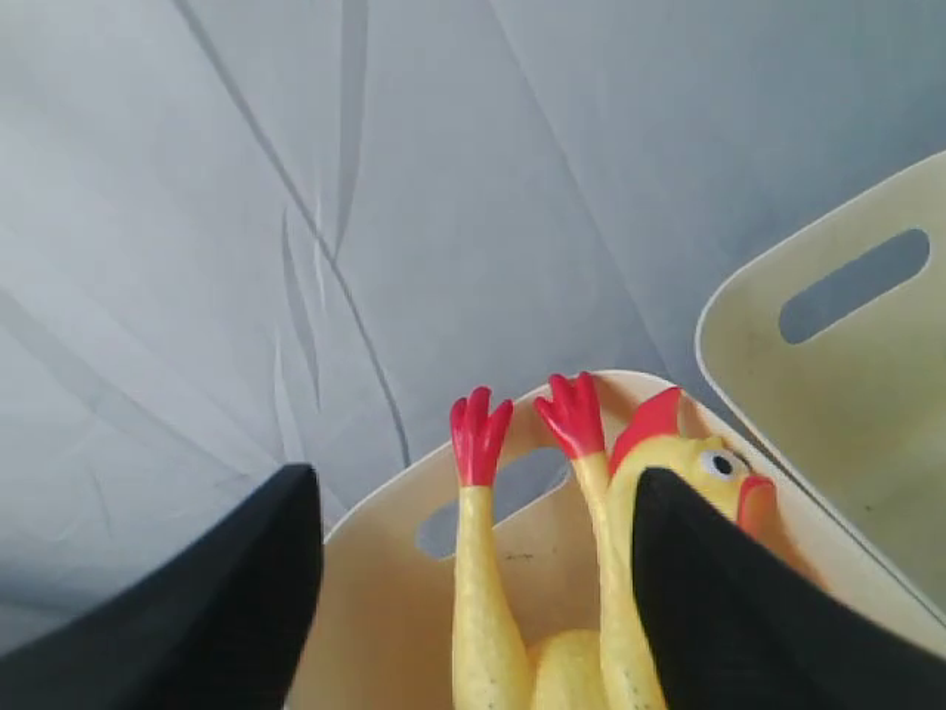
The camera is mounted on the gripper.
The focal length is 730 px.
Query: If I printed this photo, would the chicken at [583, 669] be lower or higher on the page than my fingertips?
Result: Lower.
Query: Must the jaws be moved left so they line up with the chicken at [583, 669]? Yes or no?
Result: No.
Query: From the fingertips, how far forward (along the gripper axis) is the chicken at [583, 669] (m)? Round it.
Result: 0.10 metres.
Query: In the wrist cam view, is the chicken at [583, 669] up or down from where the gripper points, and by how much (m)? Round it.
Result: Down 0.14 metres.
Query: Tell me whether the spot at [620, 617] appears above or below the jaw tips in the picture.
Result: Below.
